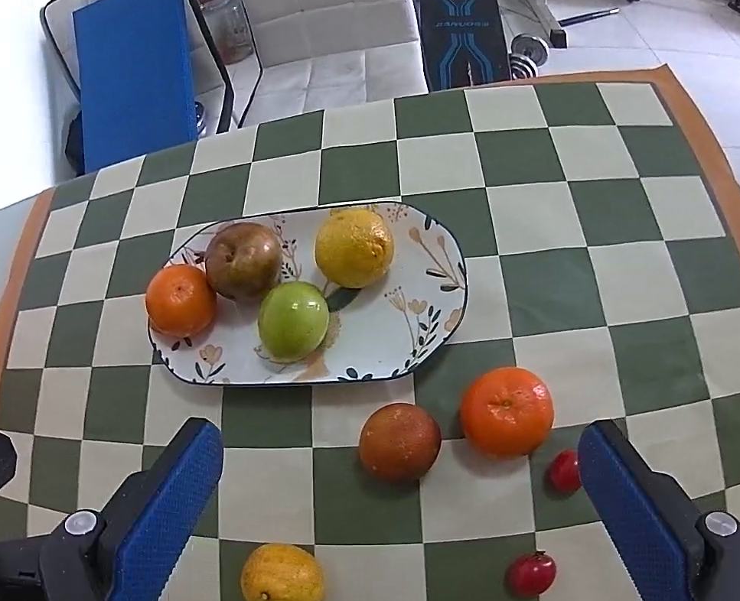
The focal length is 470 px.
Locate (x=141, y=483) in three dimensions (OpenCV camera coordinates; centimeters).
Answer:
(-4.8, 3.8, 8.6)

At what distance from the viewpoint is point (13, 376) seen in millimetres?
433

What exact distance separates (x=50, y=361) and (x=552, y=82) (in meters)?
0.652

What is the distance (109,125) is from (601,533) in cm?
113.7

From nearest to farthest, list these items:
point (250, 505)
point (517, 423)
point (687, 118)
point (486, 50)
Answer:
point (517, 423)
point (250, 505)
point (687, 118)
point (486, 50)

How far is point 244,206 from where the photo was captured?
0.467 meters

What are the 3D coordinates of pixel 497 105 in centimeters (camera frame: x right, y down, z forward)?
(13.7, -21.4, 47.2)

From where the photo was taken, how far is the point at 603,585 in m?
0.262

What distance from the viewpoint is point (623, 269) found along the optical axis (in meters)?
0.365

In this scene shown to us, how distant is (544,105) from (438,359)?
312mm

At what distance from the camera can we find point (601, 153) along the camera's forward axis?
422 mm

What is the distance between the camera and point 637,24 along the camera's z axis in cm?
160.6

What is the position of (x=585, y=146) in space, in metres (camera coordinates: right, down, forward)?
(0.218, -0.158, 0.428)

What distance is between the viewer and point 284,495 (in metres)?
0.336

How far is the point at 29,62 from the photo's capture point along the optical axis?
812 mm

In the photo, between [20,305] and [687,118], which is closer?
[687,118]

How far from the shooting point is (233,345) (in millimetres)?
390

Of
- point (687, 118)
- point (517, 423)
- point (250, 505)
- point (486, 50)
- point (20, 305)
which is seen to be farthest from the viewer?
point (486, 50)

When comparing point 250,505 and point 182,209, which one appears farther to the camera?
point 182,209

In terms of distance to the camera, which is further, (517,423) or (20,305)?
(20,305)

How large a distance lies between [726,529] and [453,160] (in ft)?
1.402

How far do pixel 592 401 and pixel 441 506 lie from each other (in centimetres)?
13.8

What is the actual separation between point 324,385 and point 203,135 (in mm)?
851
